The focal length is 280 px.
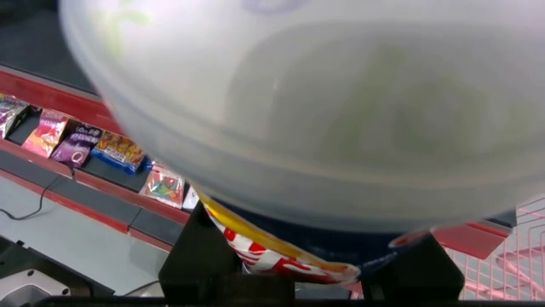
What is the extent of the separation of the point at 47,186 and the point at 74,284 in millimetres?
1113

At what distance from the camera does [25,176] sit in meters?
1.269

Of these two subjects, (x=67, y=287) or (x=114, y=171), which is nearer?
(x=67, y=287)

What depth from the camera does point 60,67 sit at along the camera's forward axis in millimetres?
400

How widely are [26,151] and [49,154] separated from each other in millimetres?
88

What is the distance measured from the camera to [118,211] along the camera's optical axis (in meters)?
1.150

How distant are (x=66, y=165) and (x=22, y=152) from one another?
7.61 inches

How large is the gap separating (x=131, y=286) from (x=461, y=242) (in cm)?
118.5

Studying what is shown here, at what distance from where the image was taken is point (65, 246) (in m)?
1.187

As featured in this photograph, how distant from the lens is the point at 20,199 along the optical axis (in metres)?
1.299

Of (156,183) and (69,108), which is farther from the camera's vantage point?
(156,183)

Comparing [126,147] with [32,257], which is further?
[126,147]

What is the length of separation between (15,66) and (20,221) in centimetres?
121.3

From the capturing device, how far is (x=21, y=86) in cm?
39.3

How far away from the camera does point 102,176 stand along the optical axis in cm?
77.1

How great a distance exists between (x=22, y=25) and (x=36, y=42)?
0.221 ft

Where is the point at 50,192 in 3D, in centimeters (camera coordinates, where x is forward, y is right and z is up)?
(122.2, -96.1, -16.6)

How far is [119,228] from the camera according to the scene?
3.780 ft

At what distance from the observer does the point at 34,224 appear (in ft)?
4.079

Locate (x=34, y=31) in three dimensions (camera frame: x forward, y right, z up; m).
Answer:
(0.457, -0.385, 0.202)

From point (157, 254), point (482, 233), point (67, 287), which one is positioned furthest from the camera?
point (157, 254)

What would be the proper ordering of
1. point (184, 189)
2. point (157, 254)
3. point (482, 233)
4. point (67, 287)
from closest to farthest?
point (482, 233), point (67, 287), point (184, 189), point (157, 254)

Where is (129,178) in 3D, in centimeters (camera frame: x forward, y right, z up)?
(76.0, -38.4, -6.6)
